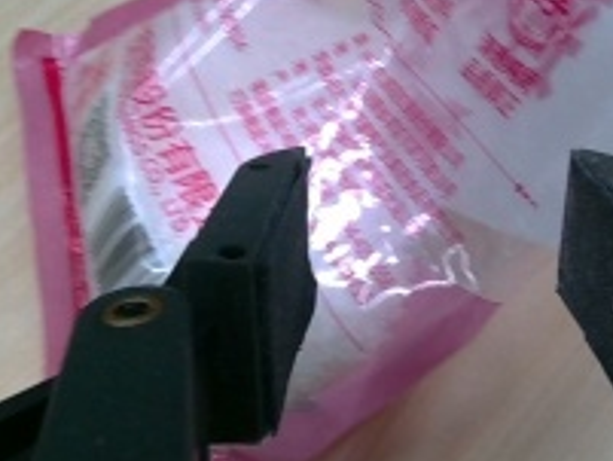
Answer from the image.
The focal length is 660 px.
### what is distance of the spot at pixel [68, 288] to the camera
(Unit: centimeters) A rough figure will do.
18 cm

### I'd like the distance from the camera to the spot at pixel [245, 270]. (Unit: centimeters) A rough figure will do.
8 cm

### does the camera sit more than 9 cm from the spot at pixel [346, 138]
yes

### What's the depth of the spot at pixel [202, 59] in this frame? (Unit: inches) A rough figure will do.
6 in

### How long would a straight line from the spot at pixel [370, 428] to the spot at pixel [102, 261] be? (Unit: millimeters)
71 mm

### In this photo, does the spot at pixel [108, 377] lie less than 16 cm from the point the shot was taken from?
yes

